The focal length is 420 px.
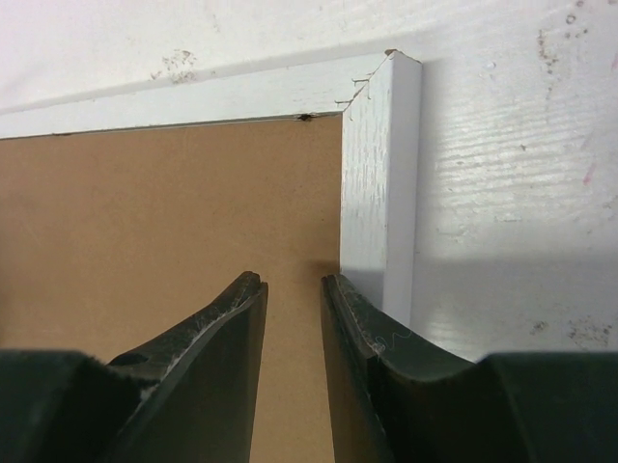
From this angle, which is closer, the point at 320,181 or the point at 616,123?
the point at 616,123

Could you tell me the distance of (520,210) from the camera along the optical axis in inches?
5.39

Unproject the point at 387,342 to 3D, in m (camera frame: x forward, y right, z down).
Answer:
(0.084, 0.016, 0.022)

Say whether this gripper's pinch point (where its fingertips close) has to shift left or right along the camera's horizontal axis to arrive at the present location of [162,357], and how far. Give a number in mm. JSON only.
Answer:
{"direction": "left", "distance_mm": 20}

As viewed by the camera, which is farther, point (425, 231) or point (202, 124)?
point (202, 124)

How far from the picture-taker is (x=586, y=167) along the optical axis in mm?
125

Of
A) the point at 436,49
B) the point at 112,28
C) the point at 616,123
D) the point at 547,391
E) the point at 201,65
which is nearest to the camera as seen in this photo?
the point at 547,391

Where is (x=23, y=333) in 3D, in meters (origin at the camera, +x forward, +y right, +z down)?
(0.329, -0.229, 0.082)

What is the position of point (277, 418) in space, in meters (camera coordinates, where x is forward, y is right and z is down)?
(0.187, -0.014, 0.083)

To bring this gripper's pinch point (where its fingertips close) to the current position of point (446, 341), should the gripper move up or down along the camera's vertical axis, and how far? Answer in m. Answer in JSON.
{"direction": "down", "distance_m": 0.023}

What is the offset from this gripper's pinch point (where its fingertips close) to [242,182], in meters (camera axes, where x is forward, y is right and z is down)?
(0.027, -0.022, -0.039)

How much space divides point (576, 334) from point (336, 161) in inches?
3.76

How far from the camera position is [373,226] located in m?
0.140

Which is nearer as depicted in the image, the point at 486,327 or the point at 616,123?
the point at 616,123

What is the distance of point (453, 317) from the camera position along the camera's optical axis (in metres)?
0.154

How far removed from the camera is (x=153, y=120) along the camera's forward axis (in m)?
0.204

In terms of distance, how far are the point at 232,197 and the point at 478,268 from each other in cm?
10.2

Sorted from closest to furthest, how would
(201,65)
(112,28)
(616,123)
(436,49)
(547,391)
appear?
1. (547,391)
2. (616,123)
3. (436,49)
4. (201,65)
5. (112,28)

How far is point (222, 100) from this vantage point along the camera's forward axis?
0.177 m

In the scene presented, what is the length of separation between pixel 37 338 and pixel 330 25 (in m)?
0.310

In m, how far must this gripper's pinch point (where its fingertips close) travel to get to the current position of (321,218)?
0.026

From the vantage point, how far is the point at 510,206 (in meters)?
0.138

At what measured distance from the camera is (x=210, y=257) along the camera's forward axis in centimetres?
19.5

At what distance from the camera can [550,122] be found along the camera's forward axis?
5.08 inches

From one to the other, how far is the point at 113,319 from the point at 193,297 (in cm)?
7.8

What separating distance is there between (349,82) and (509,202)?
6.6 cm

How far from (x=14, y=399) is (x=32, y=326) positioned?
35.1 centimetres
